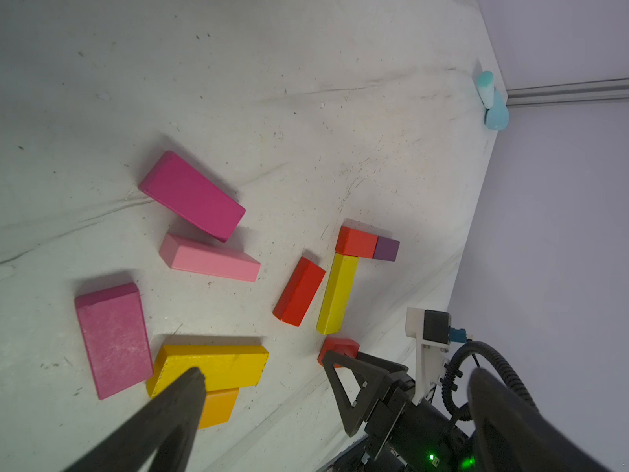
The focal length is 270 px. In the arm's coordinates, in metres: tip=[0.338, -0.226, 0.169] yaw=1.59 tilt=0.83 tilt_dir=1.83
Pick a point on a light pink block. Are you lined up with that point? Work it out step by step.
Light pink block: pixel (189, 256)
Going straight down, the gripper lands at: (205, 275)
Offset right in the picture ≈ -0.008 m
Offset up in the picture ≈ 0.015 m
Picture right, in the arm's axes = (cos(yaw), sin(yaw)) = (cos(1.59), sin(1.59)) = (-0.019, 1.000)
Picture up, in the arm's axes = (-sin(yaw), cos(yaw)) = (-1.000, -0.019)
Move = offset right × picture right + offset up × picture up = -0.008 × (-0.019, 1.000) + 0.015 × (-1.000, -0.019) = (-0.015, -0.008) m
Target = tip + move = (0.338, -0.226) + (-0.015, -0.008) = (0.323, -0.234) m
Length of the move = √((-0.015)² + (-0.008)²) = 0.017 m
Lined up (within 0.02 m)? 0.017 < 0.02, so yes
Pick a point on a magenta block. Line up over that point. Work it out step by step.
Magenta block: pixel (111, 313)
Going straight down, the gripper lands at: (205, 275)
Offset right in the picture ≈ -0.049 m
Offset up in the picture ≈ -0.010 m
Picture right, in the arm's axes = (cos(yaw), sin(yaw)) = (cos(1.59), sin(1.59)) = (-0.019, 1.000)
Picture up, in the arm's axes = (-sin(yaw), cos(yaw)) = (-1.000, -0.019)
Move = offset right × picture right + offset up × picture up = -0.049 × (-0.019, 1.000) + (-0.010) × (-1.000, -0.019) = (0.011, -0.049) m
Target = tip + move = (0.338, -0.226) + (0.011, -0.049) = (0.349, -0.275) m
Length of the move = √(0.011² + (-0.049)²) = 0.050 m
Already lined up (within 0.02 m)? 0.050 ≥ 0.02, so no
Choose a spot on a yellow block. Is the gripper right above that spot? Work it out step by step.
Yellow block: pixel (344, 264)
Going straight down, the gripper lands at: (205, 275)
Offset right in the picture ≈ 0.152 m
Offset up in the picture ≈ -0.045 m (as if seen from straight overhead; perspective puts the point's pixel above the landing spot)
Picture right, in the arm's axes = (cos(yaw), sin(yaw)) = (cos(1.59), sin(1.59)) = (-0.019, 1.000)
Picture up, in the arm's axes = (-sin(yaw), cos(yaw)) = (-1.000, -0.019)
Move = offset right × picture right + offset up × picture up = 0.152 × (-0.019, 1.000) + (-0.045) × (-1.000, -0.019) = (0.042, 0.153) m
Target = tip + move = (0.338, -0.226) + (0.042, 0.153) = (0.380, -0.073) m
Length of the move = √(0.042² + 0.153²) = 0.159 m
Lined up (within 0.02 m)? 0.159 ≥ 0.02, so no
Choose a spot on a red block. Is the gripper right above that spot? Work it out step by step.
Red block: pixel (299, 292)
Going straight down, the gripper lands at: (205, 275)
Offset right in the picture ≈ 0.088 m
Offset up in the picture ≈ -0.052 m
Picture right, in the arm's axes = (cos(yaw), sin(yaw)) = (cos(1.59), sin(1.59)) = (-0.019, 1.000)
Picture up, in the arm's axes = (-sin(yaw), cos(yaw)) = (-1.000, -0.019)
Move = offset right × picture right + offset up × picture up = 0.088 × (-0.019, 1.000) + (-0.052) × (-1.000, -0.019) = (0.050, 0.089) m
Target = tip + move = (0.338, -0.226) + (0.050, 0.089) = (0.388, -0.137) m
Length of the move = √(0.050² + 0.089²) = 0.102 m
Lined up (within 0.02 m)? 0.102 ≥ 0.02, so no
